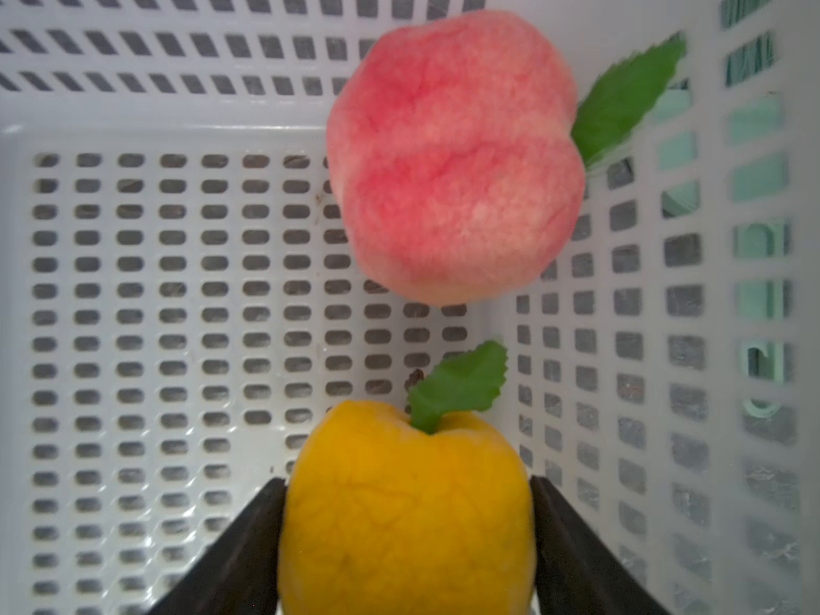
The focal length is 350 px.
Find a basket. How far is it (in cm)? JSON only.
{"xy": [146, 314], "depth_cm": 13.8}
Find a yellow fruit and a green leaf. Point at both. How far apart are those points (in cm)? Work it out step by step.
Yellow fruit: at (406, 542), depth ~ 7.5 cm
Green leaf: at (628, 88), depth ~ 8.6 cm
Difference across the image ~ 11.1 cm
Depth difference = 8.6 - 7.5 = 1.1 cm
Distance = sqrt(difference across the image**2 + depth difference**2) = sqrt(11.1**2 + 1.1**2) = 11.2 cm
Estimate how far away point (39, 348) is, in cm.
13.5
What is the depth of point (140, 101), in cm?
12.9
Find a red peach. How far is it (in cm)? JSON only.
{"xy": [454, 160], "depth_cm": 7.8}
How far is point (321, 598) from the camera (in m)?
0.075
